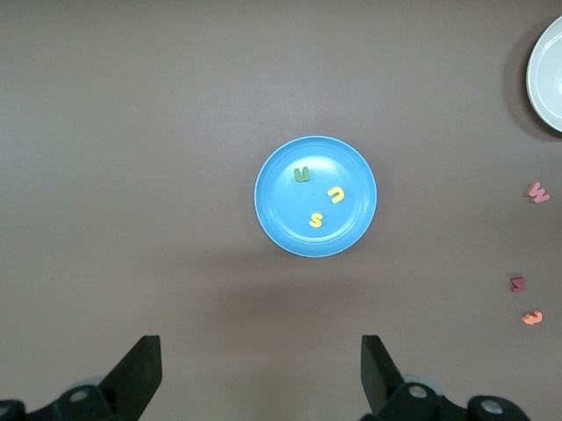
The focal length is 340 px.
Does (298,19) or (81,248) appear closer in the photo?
(298,19)

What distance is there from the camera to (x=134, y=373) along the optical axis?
0.124m

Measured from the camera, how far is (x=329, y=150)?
1.820ft

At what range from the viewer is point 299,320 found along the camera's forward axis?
60.2 cm

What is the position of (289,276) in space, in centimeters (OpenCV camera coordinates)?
(1.0, 10.8, 59.2)

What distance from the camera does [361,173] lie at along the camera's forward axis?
55.3cm

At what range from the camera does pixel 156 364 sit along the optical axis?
14.6 cm

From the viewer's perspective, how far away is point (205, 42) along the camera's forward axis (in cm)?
54.4

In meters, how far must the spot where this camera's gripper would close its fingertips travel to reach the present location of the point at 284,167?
0.423

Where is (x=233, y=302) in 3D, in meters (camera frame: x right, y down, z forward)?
(-0.089, 0.155, 0.599)

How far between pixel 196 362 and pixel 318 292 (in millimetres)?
257

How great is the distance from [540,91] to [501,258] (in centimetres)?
27.8

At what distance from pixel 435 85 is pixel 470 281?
33.9cm

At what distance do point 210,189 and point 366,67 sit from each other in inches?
12.80

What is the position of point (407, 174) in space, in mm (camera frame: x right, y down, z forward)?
(206, -68, 568)

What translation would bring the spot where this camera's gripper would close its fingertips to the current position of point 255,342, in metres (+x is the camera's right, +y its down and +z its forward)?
(-0.039, 0.167, 0.443)

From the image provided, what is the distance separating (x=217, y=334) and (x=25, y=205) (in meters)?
0.399

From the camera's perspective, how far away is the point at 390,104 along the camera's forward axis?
21.81 inches

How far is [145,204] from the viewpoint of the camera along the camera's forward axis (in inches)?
22.74

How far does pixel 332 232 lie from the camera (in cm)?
57.5

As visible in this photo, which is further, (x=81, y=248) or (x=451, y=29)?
(x=81, y=248)

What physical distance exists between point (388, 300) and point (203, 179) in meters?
0.383

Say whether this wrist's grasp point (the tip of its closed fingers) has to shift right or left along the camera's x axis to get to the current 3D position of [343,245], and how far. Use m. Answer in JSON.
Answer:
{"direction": "right", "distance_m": 0.109}

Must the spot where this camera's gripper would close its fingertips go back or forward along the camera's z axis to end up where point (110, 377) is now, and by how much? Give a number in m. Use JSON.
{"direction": "back", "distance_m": 0.049}
